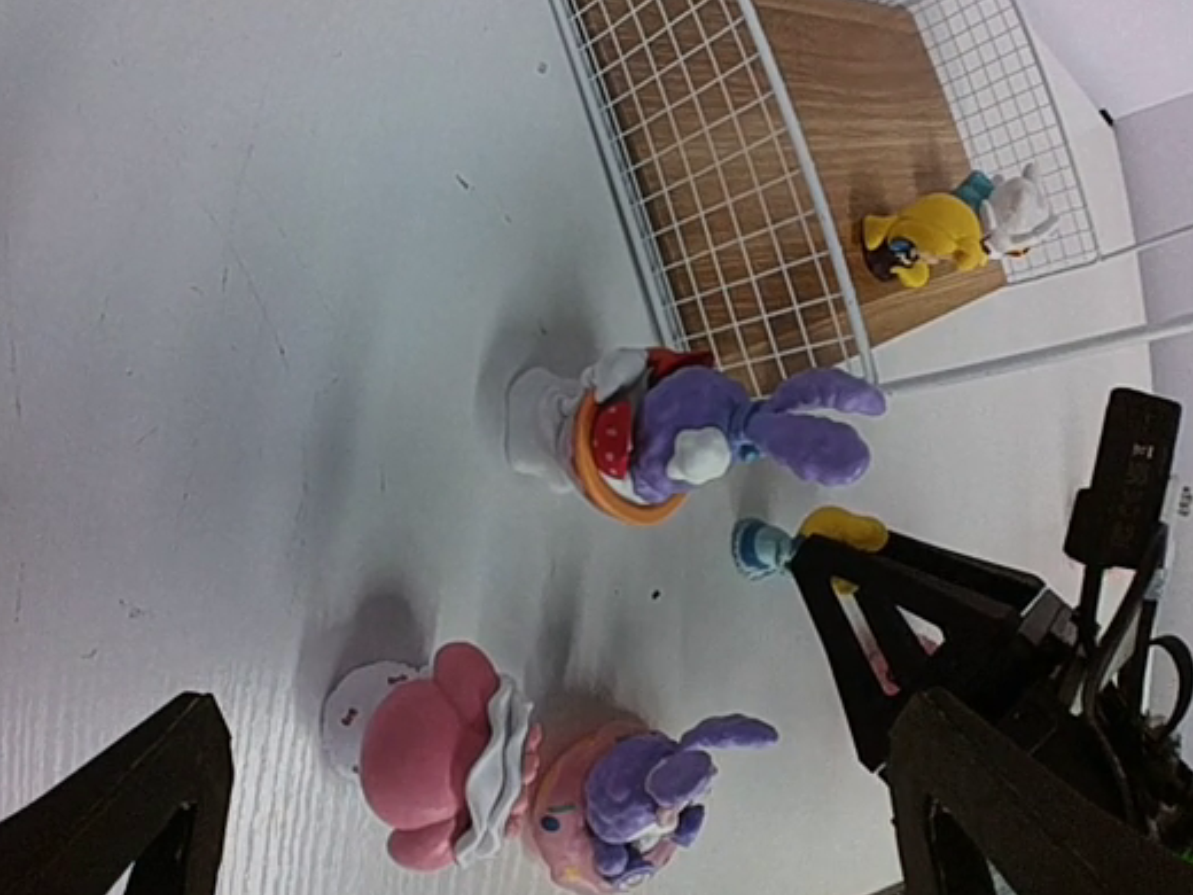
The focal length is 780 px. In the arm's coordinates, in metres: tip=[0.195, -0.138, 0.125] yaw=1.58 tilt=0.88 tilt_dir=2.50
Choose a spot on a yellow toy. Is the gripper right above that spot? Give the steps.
Yellow toy: pixel (939, 228)
Where the gripper would land: (286, 624)
Error right in the picture ≈ 0.245 m
Error up in the picture ≈ 0.150 m
Picture right, in the arm's axes = (cos(yaw), sin(yaw)) = (cos(1.58), sin(1.58)) = (-0.009, 1.000)
Picture up, in the arm's axes = (-sin(yaw), cos(yaw)) = (-1.000, -0.009)
Move = error right × picture right + error up × picture up = 0.245 × (-0.009, 1.000) + 0.150 × (-1.000, -0.009) = (-0.152, 0.244) m
Goal = tip + move = (0.195, -0.138) + (-0.152, 0.244) = (0.043, 0.106) m
Distance to move = √((-0.152)² + 0.244²) = 0.287 m
Lined up (within 0.02 m)? 0.287 ≥ 0.02, so no
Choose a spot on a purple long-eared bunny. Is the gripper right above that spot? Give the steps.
Purple long-eared bunny: pixel (648, 785)
Where the gripper would land: (286, 624)
Error right in the picture ≈ 0.078 m
Error up in the picture ≈ -0.042 m
Picture right, in the arm's axes = (cos(yaw), sin(yaw)) = (cos(1.58), sin(1.58)) = (-0.009, 1.000)
Picture up, in the arm's axes = (-sin(yaw), cos(yaw)) = (-1.000, -0.009)
Move = error right × picture right + error up × picture up = 0.078 × (-0.009, 1.000) + (-0.042) × (-1.000, -0.009) = (0.041, 0.078) m
Goal = tip + move = (0.195, -0.138) + (0.041, 0.078) = (0.236, -0.060) m
Distance to move = √(0.041² + 0.078²) = 0.088 m
Lined up (within 0.02 m)? 0.088 ≥ 0.02, so no
